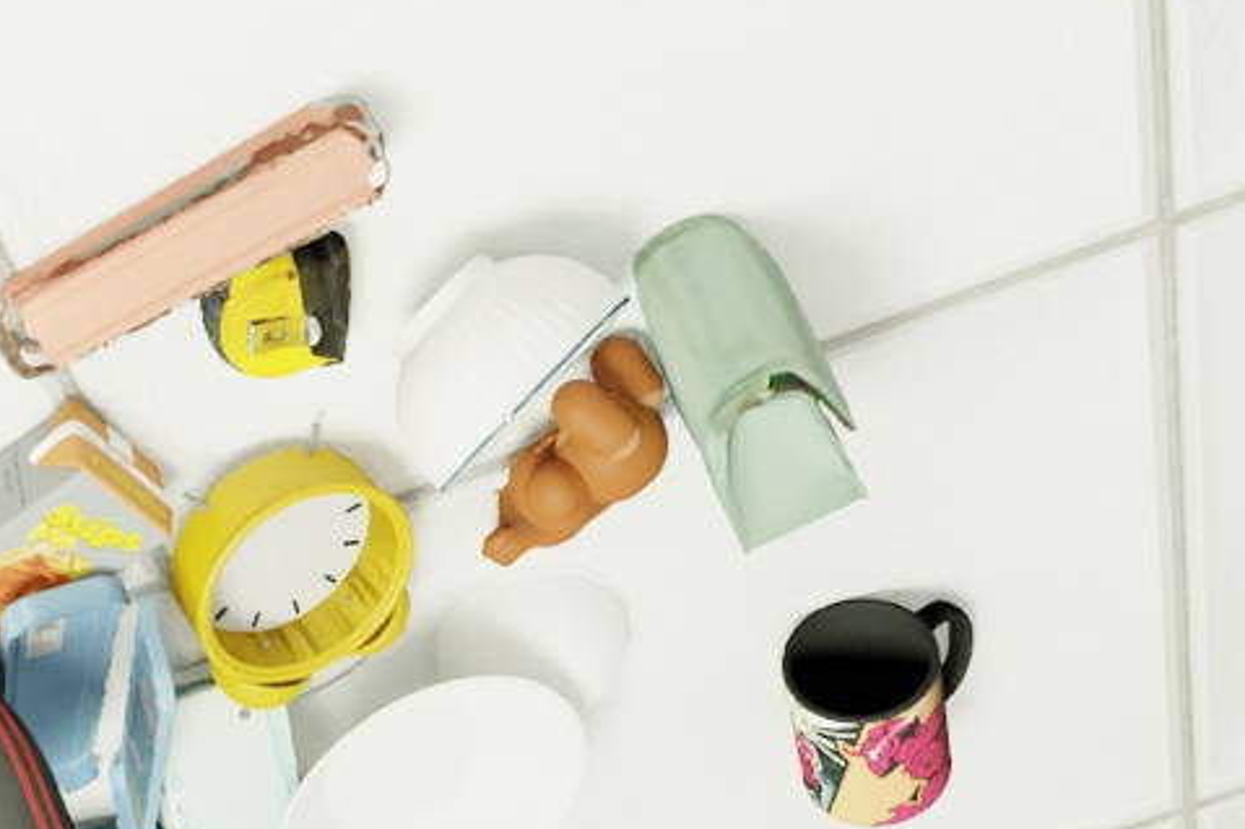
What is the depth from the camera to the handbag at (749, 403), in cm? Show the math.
Edge pixels: (676, 223), (817, 518)
Actual span across the view ≈ 14.5 cm
Span in the image = sqrt((817 - 676)^2 + (518 - 223)^2) = 327 px
Focal length ≈ 2380 px
Depth = focal length * actual span / span in the image = 2380 * 14.5 / 327 = 105.5 cm
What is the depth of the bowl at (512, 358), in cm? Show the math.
Edge pixels: (591, 267), (427, 485)
Actual span across the view ≈ 11.9 cm
Span in the image = sqrt((591 - 427)^2 + (485 - 267)^2) = 273 px
Depth = focal length * actual span / span in the image = 2380 * 11.9 / 273 = 103.7 cm
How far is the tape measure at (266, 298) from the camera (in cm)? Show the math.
Edge pixels: (200, 305), (349, 305)
Actual span across the view ≈ 6.5 cm
Span in the image = 349 - 200 = 149 px
Depth = focal length * actual span / span in the image = 2380 * 6.5 / 149 = 103.8 cm
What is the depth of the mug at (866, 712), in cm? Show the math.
Edge pixels: (877, 597), (877, 828)
Actual span across the view ≈ 12.5 cm
Span in the image = 828 - 597 = 231 px
Depth = focal length * actual span / span in the image = 2380 * 12.5 / 231 = 128.8 cm
